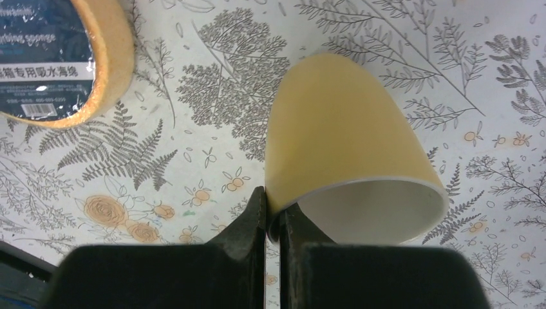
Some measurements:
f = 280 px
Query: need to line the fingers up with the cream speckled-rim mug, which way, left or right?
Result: Right
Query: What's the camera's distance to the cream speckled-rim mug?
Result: About 4.0 inches
